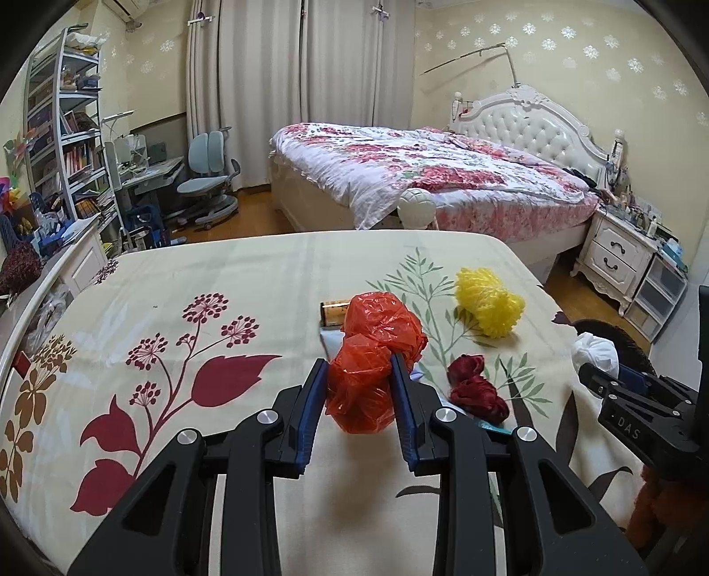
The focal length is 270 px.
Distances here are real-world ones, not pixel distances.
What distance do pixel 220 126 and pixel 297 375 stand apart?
277.0 centimetres

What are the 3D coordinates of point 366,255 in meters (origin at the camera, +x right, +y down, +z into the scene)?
(0.014, -0.057, 0.363)

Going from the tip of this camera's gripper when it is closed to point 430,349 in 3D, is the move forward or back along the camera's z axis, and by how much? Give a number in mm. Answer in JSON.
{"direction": "forward", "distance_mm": 107}

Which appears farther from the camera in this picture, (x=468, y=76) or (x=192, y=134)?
(x=468, y=76)

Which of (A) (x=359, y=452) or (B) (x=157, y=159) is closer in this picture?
(A) (x=359, y=452)

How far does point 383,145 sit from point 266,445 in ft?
4.62

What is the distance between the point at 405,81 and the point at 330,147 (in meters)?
2.41

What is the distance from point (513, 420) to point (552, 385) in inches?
2.64

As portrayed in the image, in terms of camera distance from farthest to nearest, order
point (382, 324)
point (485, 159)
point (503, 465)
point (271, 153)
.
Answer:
point (271, 153)
point (485, 159)
point (382, 324)
point (503, 465)

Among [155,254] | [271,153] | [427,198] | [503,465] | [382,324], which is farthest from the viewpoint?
[271,153]

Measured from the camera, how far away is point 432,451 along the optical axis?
6.5 cm

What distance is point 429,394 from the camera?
0.292 ft

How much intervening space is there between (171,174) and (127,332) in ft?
6.63

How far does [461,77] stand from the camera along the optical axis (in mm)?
2112

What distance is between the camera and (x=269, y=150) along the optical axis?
2389 millimetres

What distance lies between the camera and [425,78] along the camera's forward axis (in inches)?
96.30

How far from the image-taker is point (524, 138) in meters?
1.76

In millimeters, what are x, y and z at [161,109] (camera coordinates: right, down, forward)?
(-1870, -1810, 1623)

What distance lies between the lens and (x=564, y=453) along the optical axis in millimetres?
146

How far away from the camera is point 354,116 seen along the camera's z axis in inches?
99.09

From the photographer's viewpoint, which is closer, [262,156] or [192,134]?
[192,134]

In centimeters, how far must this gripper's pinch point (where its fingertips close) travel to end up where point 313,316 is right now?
14.6

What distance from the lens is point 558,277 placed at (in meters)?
1.49

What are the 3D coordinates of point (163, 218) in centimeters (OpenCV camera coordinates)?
(-187.5, -76.8, 207.6)

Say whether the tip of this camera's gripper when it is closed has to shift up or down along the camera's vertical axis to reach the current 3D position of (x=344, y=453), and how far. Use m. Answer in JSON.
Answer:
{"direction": "down", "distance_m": 0.071}

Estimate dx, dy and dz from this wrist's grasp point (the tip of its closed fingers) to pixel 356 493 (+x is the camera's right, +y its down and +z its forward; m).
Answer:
(0.000, 0.090, 0.010)

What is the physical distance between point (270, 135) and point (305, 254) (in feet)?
8.56
